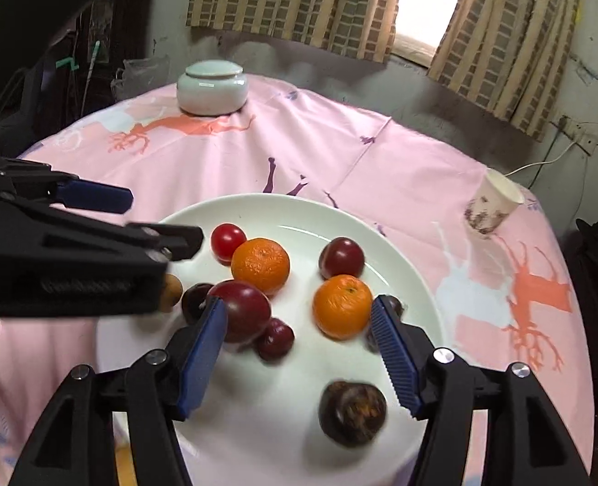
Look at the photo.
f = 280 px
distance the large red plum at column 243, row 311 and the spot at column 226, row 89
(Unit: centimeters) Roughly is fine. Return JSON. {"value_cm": 42}
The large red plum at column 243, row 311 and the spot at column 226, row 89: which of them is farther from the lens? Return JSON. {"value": "spot at column 226, row 89"}
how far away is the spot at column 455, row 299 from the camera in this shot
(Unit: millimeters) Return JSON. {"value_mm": 259}
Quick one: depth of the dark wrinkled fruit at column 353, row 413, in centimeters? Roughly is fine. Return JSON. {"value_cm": 15}
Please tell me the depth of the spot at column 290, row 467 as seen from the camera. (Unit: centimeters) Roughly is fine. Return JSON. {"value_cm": 14}
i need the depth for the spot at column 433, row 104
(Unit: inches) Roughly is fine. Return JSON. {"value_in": 34}
